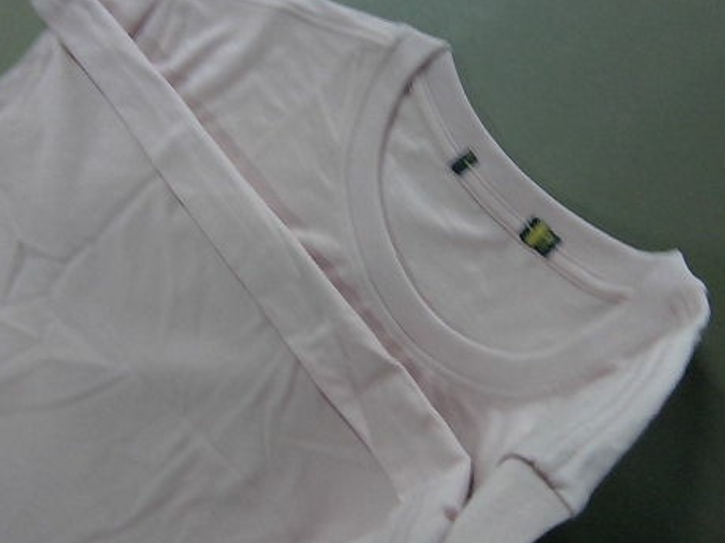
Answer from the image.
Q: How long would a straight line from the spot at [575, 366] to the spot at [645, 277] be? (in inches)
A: 1.9 inches
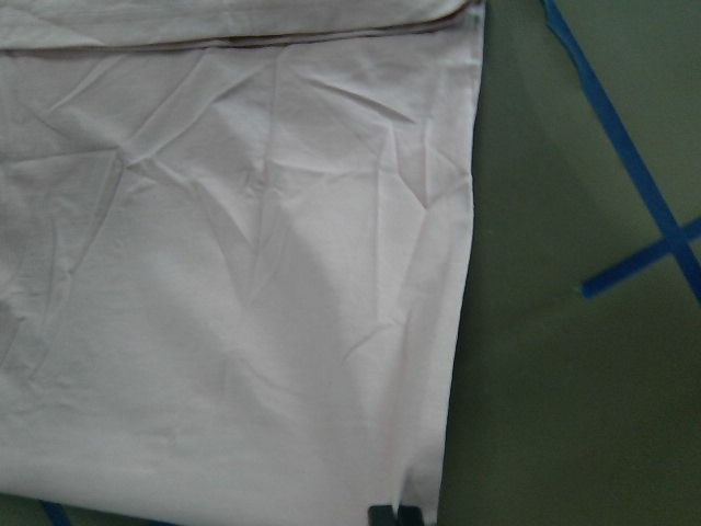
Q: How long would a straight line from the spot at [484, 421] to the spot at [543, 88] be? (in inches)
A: 7.4 inches
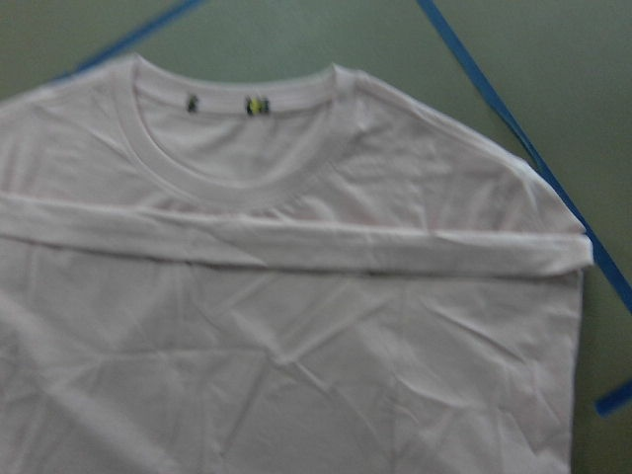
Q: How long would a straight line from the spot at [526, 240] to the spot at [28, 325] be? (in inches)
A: 14.2 inches
